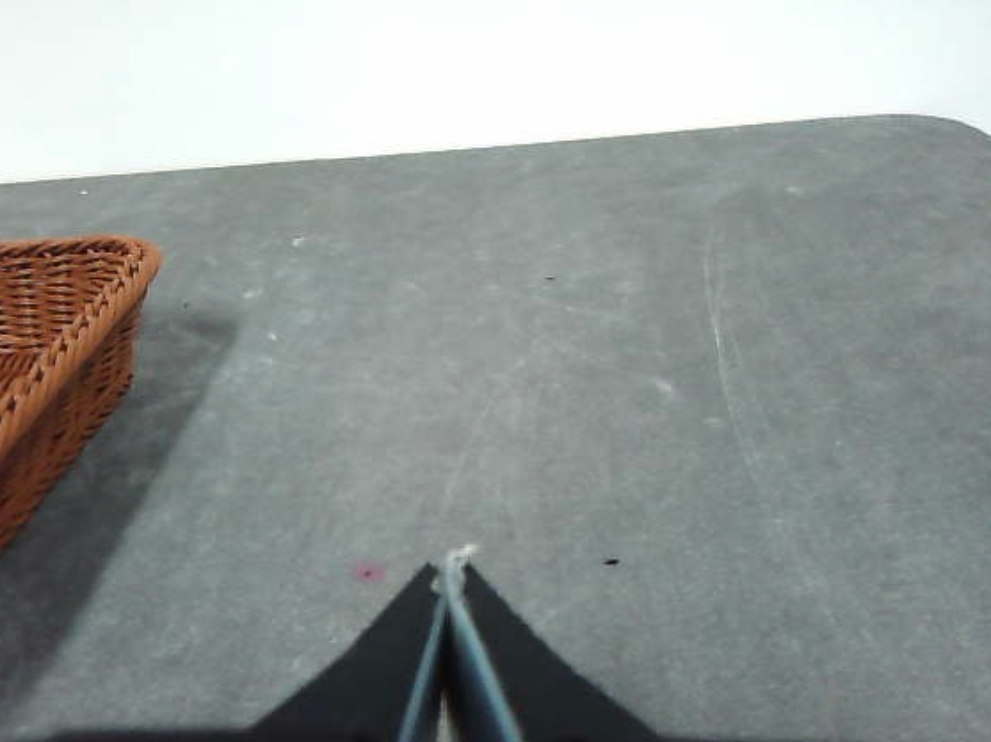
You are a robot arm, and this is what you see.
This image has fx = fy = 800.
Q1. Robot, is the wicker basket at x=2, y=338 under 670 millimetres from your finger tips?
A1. Yes.

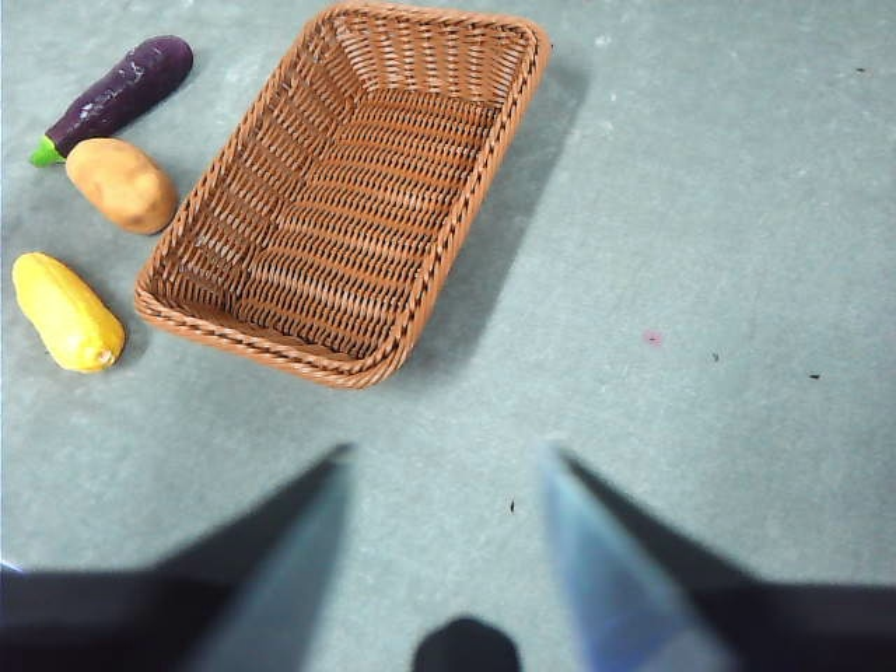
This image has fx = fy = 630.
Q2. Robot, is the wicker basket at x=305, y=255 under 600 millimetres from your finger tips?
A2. Yes.

